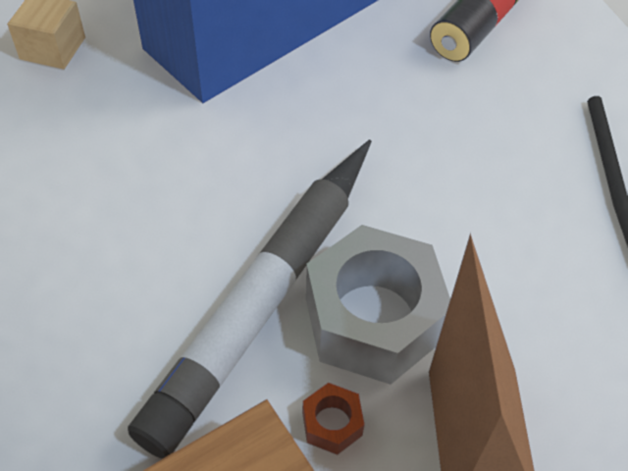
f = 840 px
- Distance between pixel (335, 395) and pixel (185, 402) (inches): 1.6
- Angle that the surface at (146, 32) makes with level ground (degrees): 90
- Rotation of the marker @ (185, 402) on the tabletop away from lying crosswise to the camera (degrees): 60
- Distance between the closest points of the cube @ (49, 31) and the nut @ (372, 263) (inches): 5.4
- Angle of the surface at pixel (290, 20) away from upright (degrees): 0
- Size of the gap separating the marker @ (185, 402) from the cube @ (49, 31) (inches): 4.4
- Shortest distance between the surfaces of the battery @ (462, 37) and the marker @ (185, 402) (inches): 2.3
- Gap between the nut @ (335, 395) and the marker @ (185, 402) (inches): 0.9
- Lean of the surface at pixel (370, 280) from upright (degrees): 0
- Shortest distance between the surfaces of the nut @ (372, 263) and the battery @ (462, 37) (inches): 3.9
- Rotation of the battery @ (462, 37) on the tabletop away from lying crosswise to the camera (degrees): 54
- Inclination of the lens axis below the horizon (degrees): 55
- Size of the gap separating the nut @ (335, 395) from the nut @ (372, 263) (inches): 0.4
